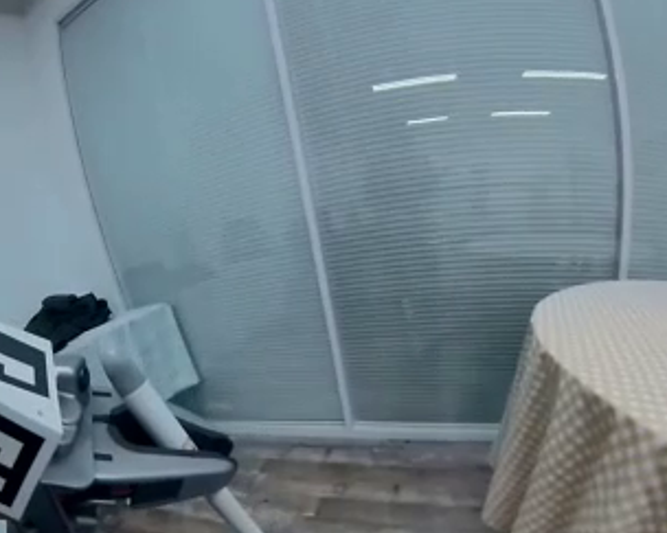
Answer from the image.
Question: Work out whether the spot at (514, 531) or the spot at (380, 457) is the more distant one.
1: the spot at (380, 457) 2: the spot at (514, 531)
Answer: 1

Question: Is the spot at (227, 424) nearer than 9.8 ft to the camera or not?
1: No 2: Yes
Answer: 2

Question: Not the pixel distance, the real one: how far is the spot at (194, 253) from the spot at (380, 457)?
1: 5.7 ft 2: 4.0 ft 3: 2.7 ft
Answer: 2

Question: distance from camera to the spot at (117, 492)?
1: 0.7 ft 2: 0.5 ft
Answer: 2

Question: Depth reading at the spot at (209, 286)?
1: 3.0 ft 2: 1.9 ft 3: 4.7 ft 4: 7.5 ft
Answer: 3

